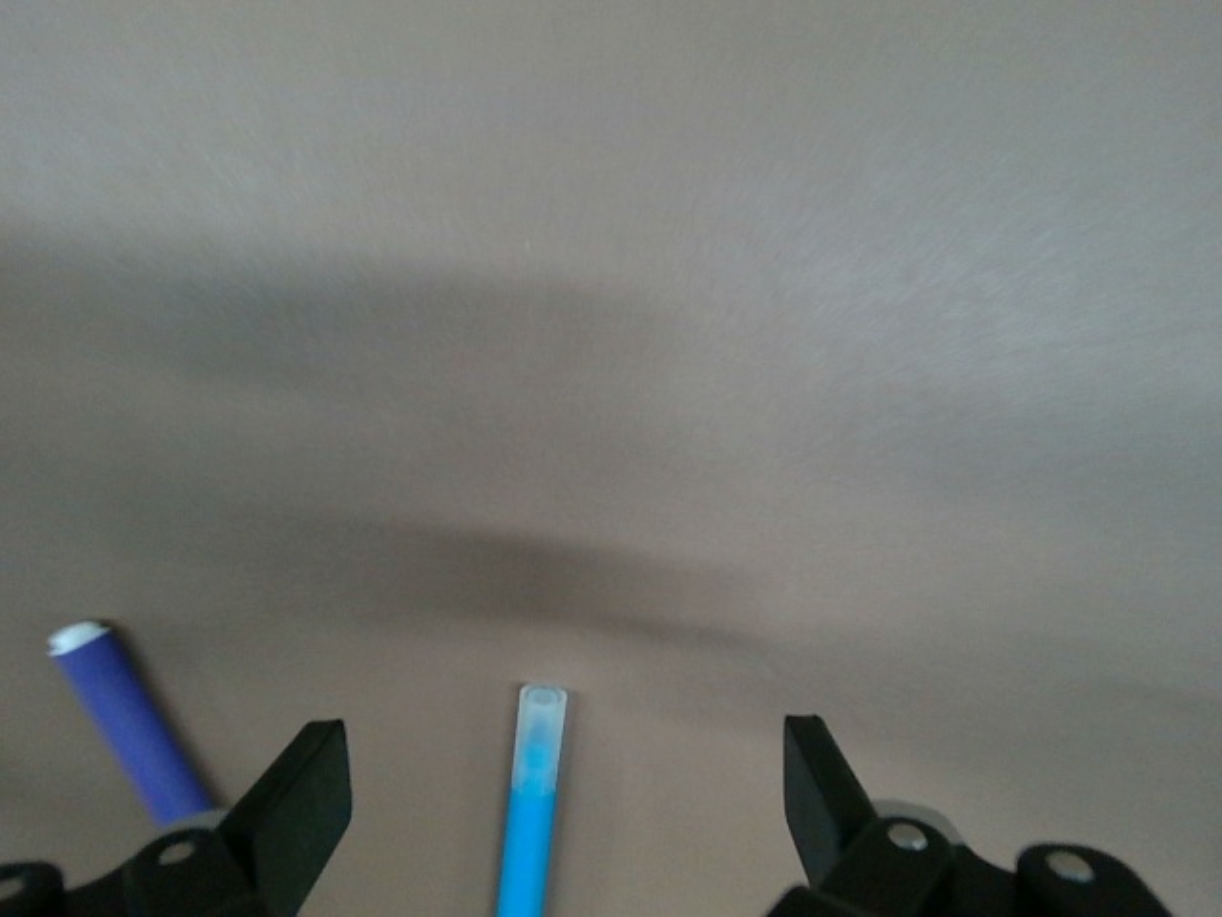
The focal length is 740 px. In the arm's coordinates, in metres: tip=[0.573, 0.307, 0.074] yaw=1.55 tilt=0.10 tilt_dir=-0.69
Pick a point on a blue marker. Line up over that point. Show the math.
Blue marker: at (529, 803)
Spot straight below the gripper: (594, 602)
Error right in the image ~ -0.021 m
Error up in the image ~ -0.065 m
Image right, in the arm's axes = (cos(yaw), sin(yaw)) = (cos(1.55), sin(1.55)) = (0.021, 1.000)
Image up, in the arm's axes = (-sin(yaw), cos(yaw)) = (-1.000, 0.021)
Move = error right * image right + error up * image up = -0.021 * (0.021, 1.000) + (-0.065) * (-1.000, 0.021) = (0.065, -0.022) m
Target = tip + move = (0.573, 0.307) + (0.065, -0.022) = (0.638, 0.285) m
Distance to move = sqrt(0.065**2 + (-0.022)**2) = 0.069 m
Lined up before the move (within 0.02 m)? 0.069 >= 0.02, so no
